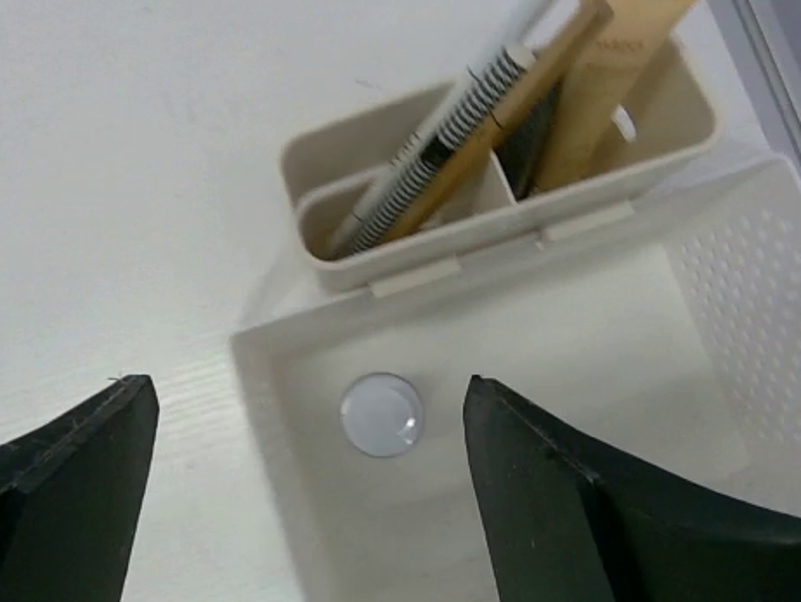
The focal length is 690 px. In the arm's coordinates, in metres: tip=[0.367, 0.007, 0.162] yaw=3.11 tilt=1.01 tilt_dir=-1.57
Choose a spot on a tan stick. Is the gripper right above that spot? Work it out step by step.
Tan stick: pixel (576, 37)
Where the gripper would land: (328, 397)
Gap right in the image ~ 0.066 m
Gap up in the image ~ 0.085 m
Image right, in the arm's axes = (cos(yaw), sin(yaw)) = (cos(3.11), sin(3.11)) = (-1.000, 0.032)
Image up, in the arm's axes = (-sin(yaw), cos(yaw)) = (-0.032, -1.000)
Move = gap right * image right + gap up * image up = 0.066 * (-1.000, 0.032) + 0.085 * (-0.032, -1.000) = (-0.069, -0.083) m
Target = tip + move = (0.367, 0.007) + (-0.069, -0.083) = (0.298, -0.076) m
Length of the move = sqrt((-0.069)**2 + (-0.083)**2) = 0.108 m
Lined up (within 0.02 m)? 0.108 >= 0.02, so no
